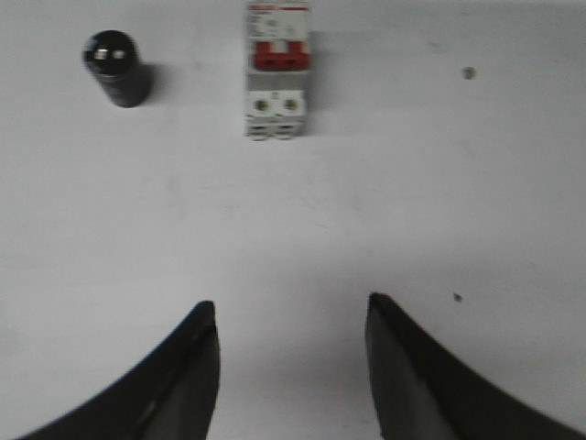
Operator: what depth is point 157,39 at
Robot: 313 mm
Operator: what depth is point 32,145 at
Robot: 292 mm
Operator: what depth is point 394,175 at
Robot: 318 mm
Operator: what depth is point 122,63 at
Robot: 256 mm
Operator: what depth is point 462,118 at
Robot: 333 mm
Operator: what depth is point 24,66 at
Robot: 300 mm
